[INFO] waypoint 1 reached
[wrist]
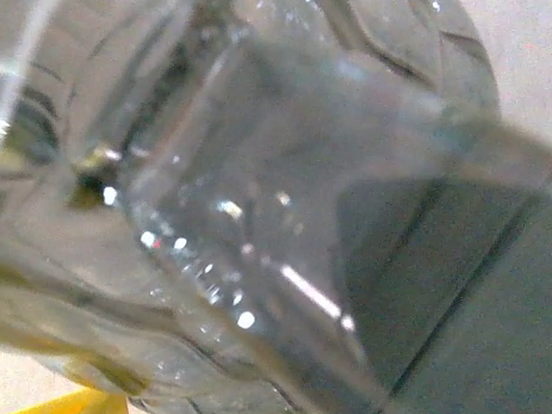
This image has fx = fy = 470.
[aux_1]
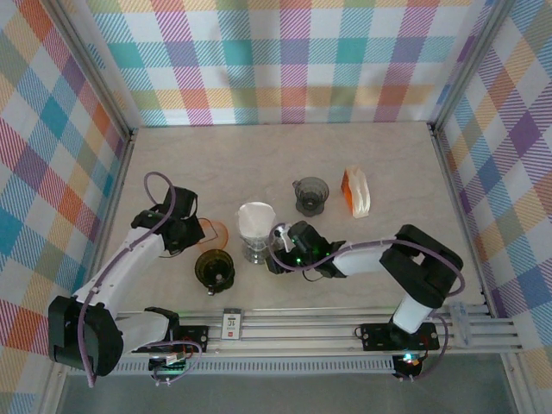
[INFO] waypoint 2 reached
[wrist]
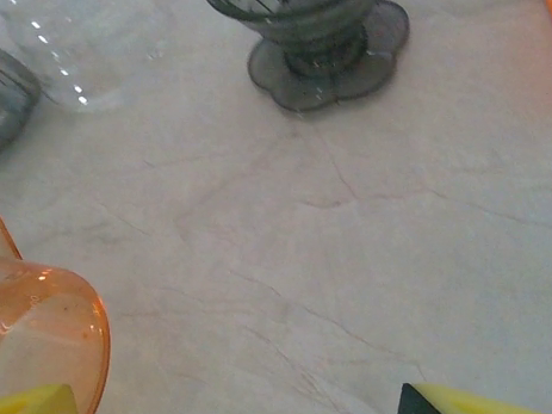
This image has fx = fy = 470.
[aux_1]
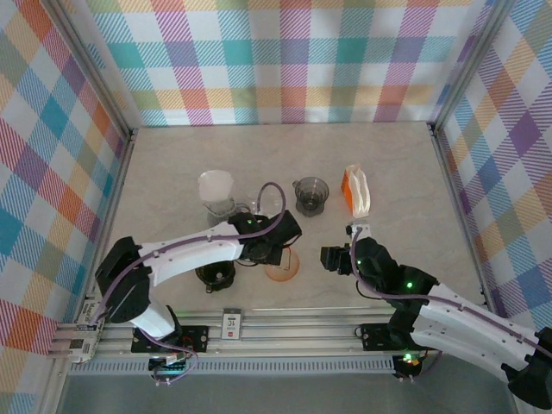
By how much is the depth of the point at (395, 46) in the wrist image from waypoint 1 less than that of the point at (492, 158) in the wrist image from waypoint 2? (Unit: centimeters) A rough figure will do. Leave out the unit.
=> 13
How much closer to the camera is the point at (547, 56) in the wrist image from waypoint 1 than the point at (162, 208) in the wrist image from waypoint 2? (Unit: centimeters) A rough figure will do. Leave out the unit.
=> 18
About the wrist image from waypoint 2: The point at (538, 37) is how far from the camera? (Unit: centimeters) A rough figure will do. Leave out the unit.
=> 27
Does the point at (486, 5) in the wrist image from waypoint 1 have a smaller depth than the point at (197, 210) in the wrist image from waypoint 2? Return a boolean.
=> True
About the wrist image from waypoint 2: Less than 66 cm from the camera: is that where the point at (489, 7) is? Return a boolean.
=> True
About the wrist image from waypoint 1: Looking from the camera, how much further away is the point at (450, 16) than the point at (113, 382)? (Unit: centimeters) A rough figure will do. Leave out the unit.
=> 2
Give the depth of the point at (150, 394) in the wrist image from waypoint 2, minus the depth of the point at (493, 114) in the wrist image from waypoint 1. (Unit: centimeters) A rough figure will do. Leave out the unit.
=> 13
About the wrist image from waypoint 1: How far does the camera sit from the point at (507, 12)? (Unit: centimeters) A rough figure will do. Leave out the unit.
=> 11
